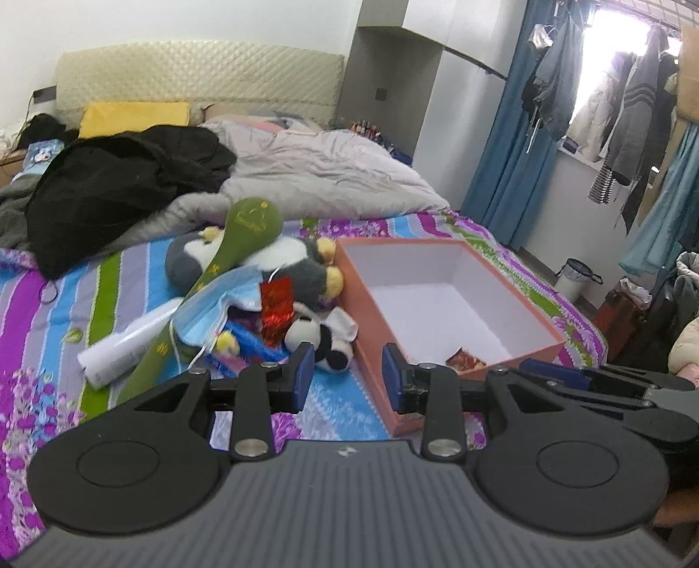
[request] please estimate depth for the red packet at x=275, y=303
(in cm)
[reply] approx. 48.3 centimeters
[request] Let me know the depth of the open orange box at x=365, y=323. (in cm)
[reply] approx. 48.7 centimeters
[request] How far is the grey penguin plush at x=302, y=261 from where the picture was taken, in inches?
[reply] approx. 21.4 inches
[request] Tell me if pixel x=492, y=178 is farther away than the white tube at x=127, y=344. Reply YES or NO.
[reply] YES
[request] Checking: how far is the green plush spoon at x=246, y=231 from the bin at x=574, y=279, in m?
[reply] approx. 2.154 meters
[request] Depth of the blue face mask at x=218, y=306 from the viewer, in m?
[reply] approx. 0.464 meters
